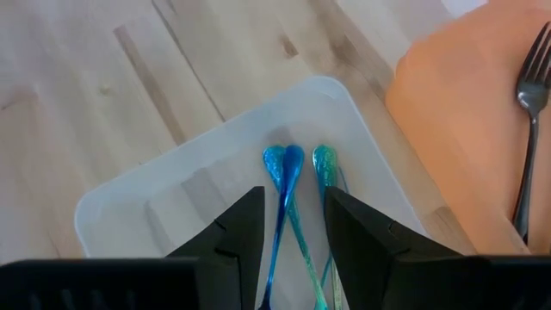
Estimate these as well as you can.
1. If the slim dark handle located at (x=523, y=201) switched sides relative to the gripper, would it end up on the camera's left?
yes
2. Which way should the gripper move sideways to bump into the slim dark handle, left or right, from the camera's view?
right
